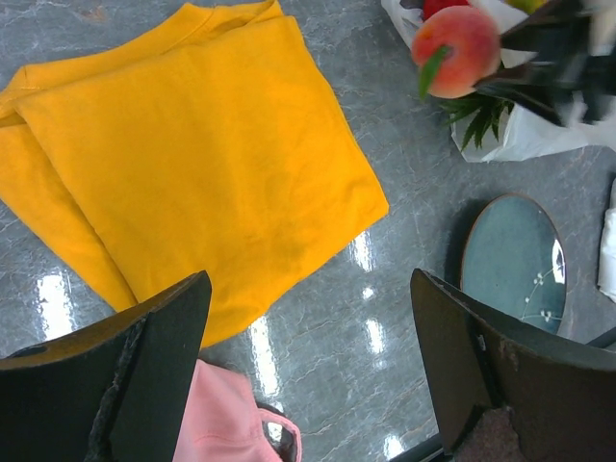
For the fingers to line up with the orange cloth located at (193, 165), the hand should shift 9.1cm to the left.
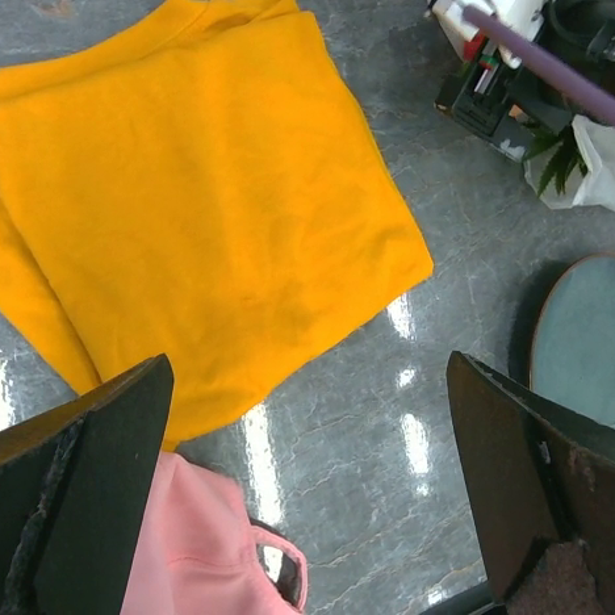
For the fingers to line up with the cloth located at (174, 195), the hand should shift 8.1cm to the left.
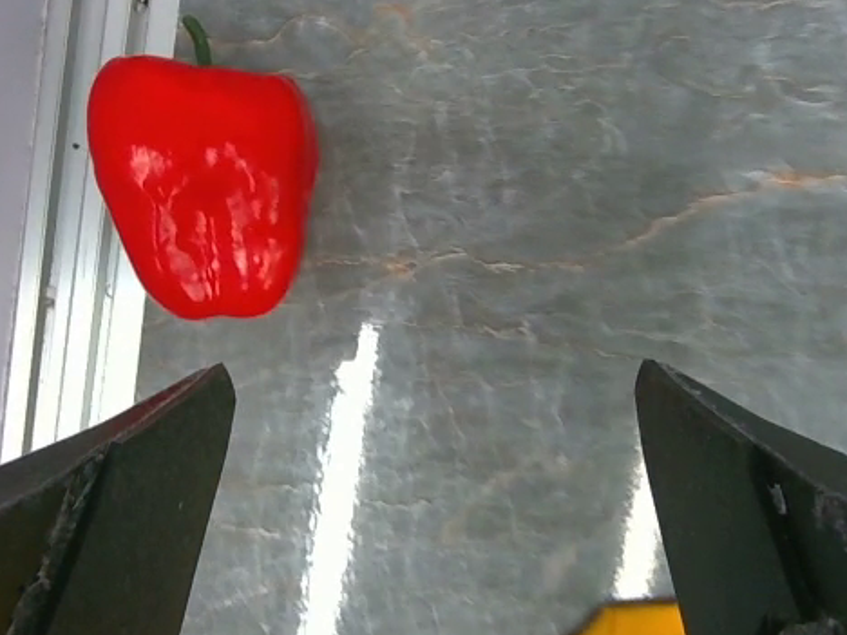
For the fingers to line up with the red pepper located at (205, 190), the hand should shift 7.4cm to the left.
